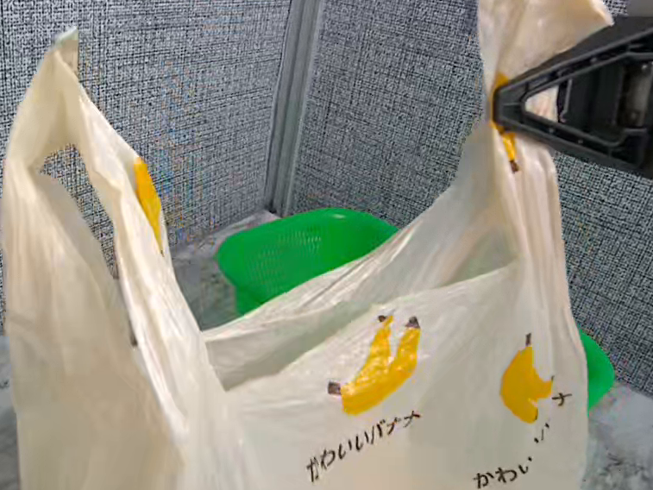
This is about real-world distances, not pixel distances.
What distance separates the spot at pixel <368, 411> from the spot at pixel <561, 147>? 164 mm.
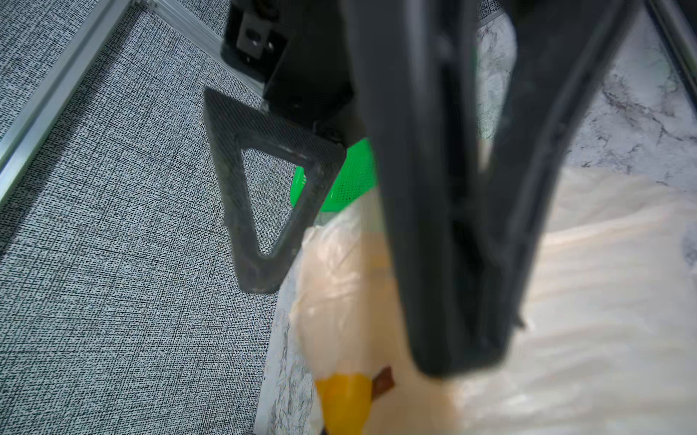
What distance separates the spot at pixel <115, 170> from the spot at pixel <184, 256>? 189 mm.
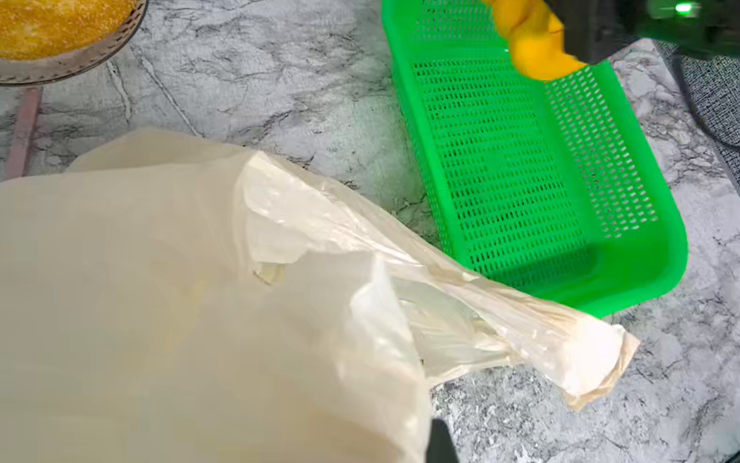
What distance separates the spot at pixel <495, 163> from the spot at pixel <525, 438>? 271 mm.
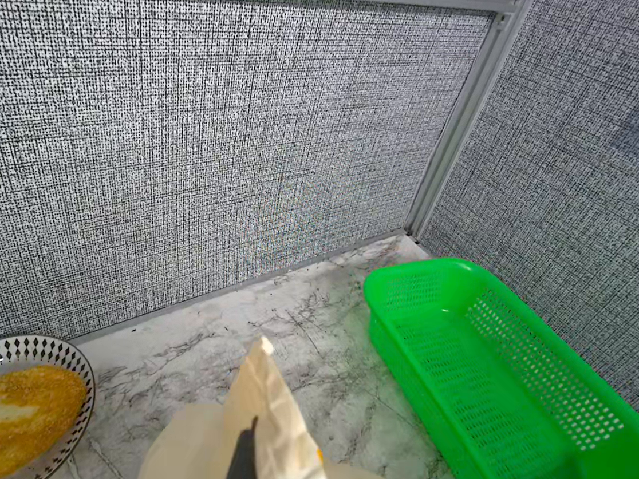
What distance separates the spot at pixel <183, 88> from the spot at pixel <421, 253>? 628 mm.
